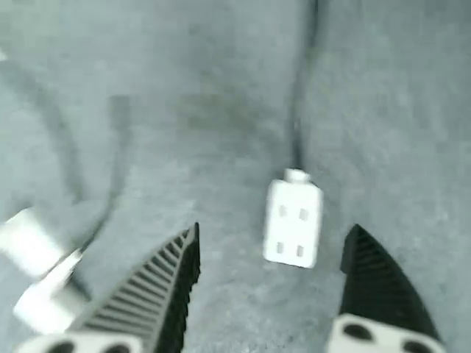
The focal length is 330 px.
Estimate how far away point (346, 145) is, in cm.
21.3
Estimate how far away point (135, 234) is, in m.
0.259
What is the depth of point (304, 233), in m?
0.205
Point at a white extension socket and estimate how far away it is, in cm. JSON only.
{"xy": [293, 198], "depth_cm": 20.8}
